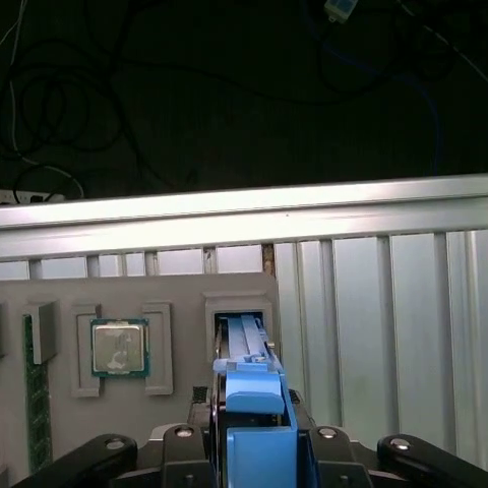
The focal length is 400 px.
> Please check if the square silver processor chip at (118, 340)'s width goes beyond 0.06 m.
no
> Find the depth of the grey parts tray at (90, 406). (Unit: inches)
About 10.6 in.
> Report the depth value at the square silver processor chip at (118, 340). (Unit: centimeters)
Estimated at 25.6 cm.
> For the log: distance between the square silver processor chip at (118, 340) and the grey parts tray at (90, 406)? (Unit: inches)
That's roughly 2.2 in.
